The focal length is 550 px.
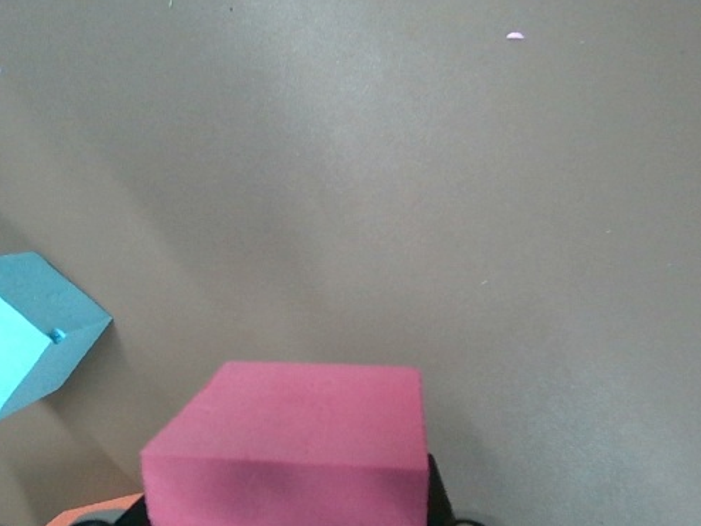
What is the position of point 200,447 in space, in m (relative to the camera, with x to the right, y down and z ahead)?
(-0.032, 0.039, 0.115)

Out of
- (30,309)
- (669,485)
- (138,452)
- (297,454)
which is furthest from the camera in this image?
(138,452)

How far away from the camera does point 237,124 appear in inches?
11.83

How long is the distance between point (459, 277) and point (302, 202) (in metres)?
0.093

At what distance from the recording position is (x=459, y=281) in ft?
0.973

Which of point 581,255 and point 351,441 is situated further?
point 581,255

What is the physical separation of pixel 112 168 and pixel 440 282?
7.64 inches

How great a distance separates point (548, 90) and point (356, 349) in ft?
0.552

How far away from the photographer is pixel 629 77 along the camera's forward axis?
279mm

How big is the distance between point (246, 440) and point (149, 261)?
0.717 ft

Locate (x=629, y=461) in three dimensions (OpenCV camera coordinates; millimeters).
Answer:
(152, 108, 296)

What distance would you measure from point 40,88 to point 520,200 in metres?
0.272

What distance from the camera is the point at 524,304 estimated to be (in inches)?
11.58

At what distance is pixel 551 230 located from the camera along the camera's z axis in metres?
0.290

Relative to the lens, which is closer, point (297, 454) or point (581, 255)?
point (297, 454)

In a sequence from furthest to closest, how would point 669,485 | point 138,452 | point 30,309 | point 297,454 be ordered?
1. point 138,452
2. point 669,485
3. point 30,309
4. point 297,454

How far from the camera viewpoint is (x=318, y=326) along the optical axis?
0.306m

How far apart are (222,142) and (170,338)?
4.54 inches

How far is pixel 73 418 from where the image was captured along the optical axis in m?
0.326

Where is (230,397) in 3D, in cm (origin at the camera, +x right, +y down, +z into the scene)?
(-3.1, 3.5, 14.1)

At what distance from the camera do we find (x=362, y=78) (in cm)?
29.2

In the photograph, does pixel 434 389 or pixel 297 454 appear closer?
pixel 297 454

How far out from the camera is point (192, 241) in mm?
309
